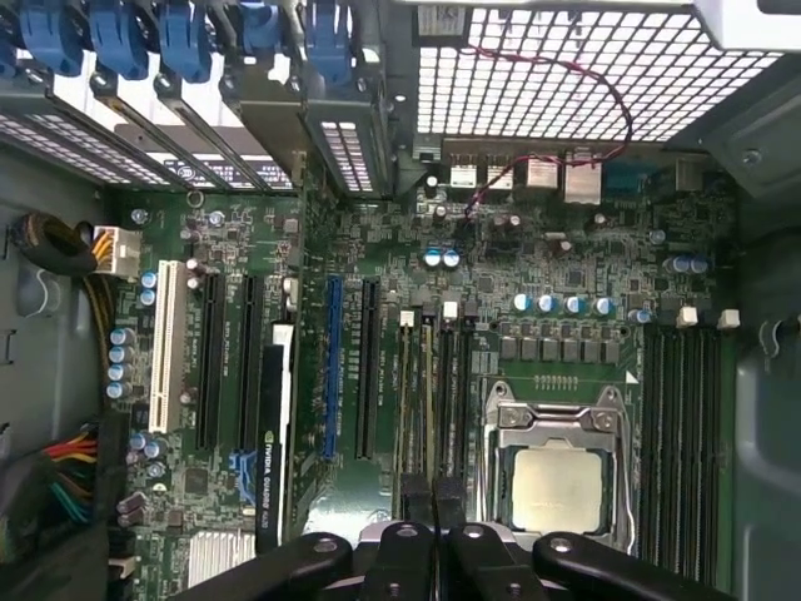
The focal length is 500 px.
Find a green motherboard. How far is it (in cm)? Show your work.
Pixel: (416, 307)
Edges: (184, 388), (733, 376)
Apparent size = sqrt((733 - 184)^2 + (388 - 376)^2) = 549 px
Real size: about 28.0 cm
Depth = focal length * real size / apparent size = 500 * 28.0 / 549 = 25.5 cm
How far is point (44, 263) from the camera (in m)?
0.202
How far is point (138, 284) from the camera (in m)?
0.259
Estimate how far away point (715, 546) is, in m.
0.244
